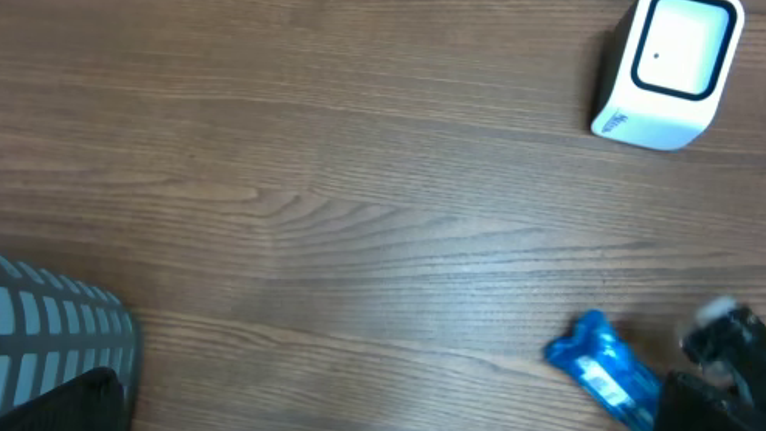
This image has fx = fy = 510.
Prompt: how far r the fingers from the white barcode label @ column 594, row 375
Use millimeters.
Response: 374 mm

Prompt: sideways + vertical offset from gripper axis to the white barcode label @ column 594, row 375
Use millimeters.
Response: 174 mm right, 224 mm down

